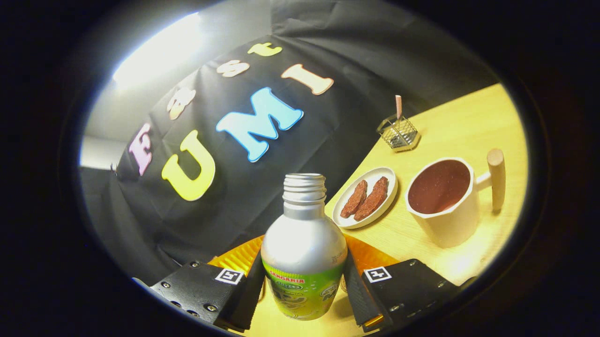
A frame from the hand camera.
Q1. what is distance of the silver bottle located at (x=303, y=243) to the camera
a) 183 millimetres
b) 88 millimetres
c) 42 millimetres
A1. b

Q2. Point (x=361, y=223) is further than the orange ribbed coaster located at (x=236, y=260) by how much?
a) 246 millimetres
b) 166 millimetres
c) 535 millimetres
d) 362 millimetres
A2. b

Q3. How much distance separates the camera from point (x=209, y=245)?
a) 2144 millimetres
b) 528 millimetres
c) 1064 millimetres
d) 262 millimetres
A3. b

